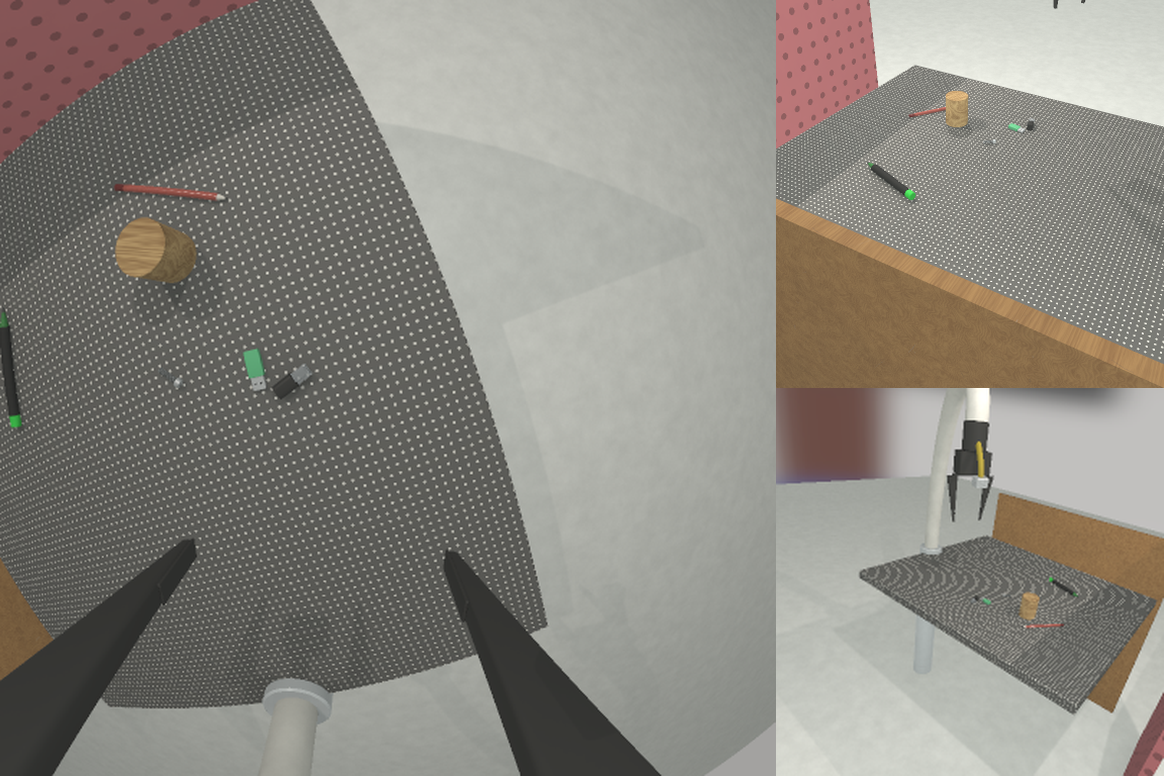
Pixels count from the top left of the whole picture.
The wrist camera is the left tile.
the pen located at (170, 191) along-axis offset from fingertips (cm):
24.9
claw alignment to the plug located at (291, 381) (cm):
left: 4.5, up: 2.2
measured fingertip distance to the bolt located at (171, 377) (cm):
30.1
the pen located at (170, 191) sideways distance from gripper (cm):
left: 16.5
